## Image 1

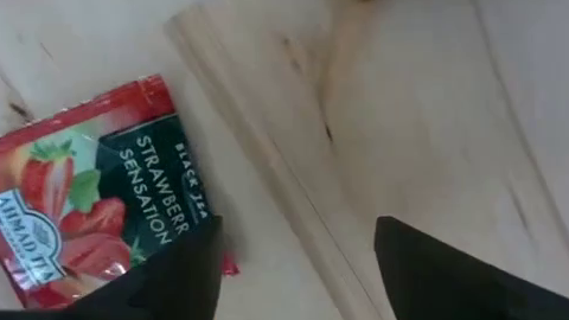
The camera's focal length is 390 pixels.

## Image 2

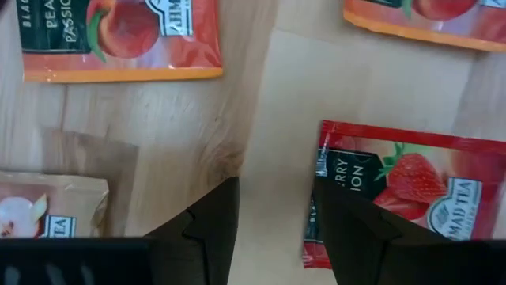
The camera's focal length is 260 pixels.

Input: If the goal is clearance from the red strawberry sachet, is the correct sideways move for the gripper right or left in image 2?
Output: left
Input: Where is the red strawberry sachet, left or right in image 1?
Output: left
